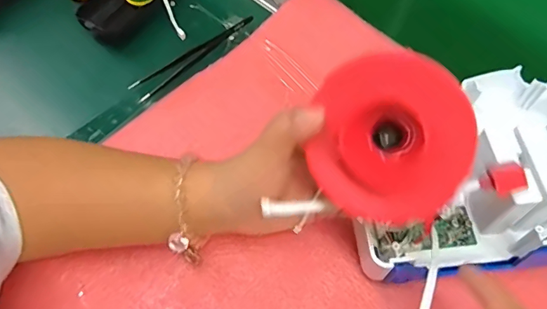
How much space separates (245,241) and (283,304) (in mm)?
54

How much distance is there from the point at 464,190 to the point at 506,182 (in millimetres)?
91

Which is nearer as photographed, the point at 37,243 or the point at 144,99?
the point at 37,243

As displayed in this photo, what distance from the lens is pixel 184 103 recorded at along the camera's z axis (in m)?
0.40

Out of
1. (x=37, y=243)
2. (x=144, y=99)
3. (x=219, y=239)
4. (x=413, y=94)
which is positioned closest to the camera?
(x=413, y=94)

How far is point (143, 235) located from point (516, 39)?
937mm

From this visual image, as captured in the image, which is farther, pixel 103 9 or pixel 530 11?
pixel 530 11

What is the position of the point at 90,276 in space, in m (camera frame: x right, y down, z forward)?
(-0.130, 0.087, 0.321)

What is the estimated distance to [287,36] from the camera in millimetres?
425

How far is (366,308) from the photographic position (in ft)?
1.03

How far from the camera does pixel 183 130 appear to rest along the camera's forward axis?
0.39m

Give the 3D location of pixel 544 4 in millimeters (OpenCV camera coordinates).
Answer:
(557, -308, 889)

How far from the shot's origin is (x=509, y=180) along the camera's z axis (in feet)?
0.80

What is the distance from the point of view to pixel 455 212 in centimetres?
32.8

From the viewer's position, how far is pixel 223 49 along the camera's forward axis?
1.406 feet

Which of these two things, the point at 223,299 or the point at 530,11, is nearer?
the point at 223,299

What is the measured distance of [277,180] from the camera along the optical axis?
0.27 m

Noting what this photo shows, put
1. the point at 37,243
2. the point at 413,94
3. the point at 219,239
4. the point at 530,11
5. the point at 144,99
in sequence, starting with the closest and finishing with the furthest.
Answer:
1. the point at 413,94
2. the point at 37,243
3. the point at 219,239
4. the point at 144,99
5. the point at 530,11

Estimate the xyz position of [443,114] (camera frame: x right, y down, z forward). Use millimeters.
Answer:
(82, -19, 210)

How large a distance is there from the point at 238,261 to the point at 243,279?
0.54 inches

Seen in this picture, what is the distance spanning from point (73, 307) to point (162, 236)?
3.27 inches

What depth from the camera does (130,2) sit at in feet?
1.44

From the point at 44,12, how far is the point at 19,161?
0.751 ft
